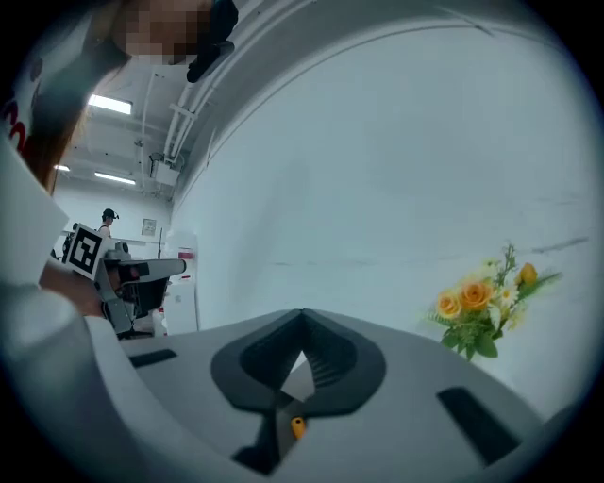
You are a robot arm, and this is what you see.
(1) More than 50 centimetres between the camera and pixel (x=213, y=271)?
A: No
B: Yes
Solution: B: Yes
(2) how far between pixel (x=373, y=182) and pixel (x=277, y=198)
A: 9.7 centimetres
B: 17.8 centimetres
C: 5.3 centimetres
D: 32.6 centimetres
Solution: D: 32.6 centimetres
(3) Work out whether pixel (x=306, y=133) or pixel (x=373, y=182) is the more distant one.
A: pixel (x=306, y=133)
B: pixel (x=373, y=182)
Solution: A: pixel (x=306, y=133)
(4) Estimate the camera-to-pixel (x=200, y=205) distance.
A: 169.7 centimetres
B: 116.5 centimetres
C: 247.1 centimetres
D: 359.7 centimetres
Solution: B: 116.5 centimetres
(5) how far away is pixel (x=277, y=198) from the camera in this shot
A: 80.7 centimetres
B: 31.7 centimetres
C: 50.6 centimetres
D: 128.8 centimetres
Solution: C: 50.6 centimetres
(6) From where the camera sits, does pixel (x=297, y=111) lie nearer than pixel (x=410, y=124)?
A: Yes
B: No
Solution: B: No
